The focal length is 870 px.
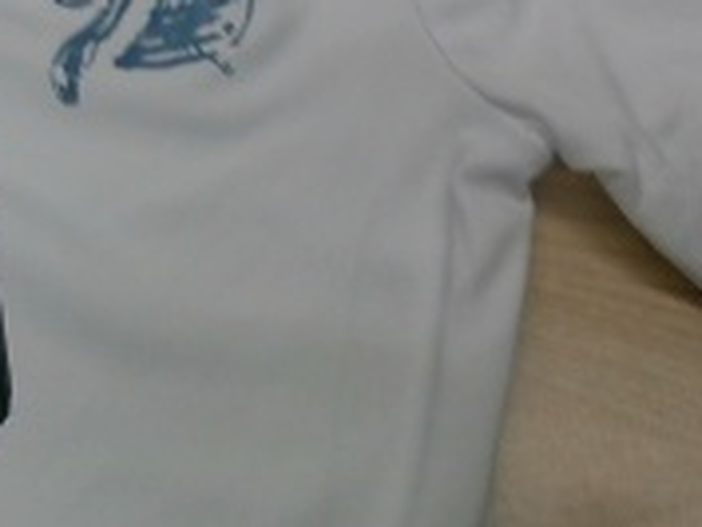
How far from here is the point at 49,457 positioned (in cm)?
14.8

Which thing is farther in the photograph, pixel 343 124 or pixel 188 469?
pixel 343 124

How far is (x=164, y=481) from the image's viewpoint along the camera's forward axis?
0.146 meters

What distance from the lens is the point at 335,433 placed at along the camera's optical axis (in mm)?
148

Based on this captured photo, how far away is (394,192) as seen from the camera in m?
0.168

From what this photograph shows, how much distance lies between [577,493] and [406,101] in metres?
0.083

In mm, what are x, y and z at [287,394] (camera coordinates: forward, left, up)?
(151, 11, -22)

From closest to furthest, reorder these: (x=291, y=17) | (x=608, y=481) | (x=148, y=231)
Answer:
(x=608, y=481)
(x=148, y=231)
(x=291, y=17)

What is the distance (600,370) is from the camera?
151 millimetres

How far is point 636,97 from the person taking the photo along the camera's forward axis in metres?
0.176

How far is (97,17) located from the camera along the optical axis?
0.627ft

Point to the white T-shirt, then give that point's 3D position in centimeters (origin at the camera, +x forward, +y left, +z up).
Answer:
(295, 204), at (16.8, 1.1, 1.2)

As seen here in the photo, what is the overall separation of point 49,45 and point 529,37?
0.348 ft

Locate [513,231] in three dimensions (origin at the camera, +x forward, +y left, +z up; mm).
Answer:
(163, -31, 6)

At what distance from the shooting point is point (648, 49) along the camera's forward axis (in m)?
0.182

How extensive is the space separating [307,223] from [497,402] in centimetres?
4.8

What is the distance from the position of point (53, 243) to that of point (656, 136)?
121 mm

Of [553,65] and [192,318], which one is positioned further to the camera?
[553,65]
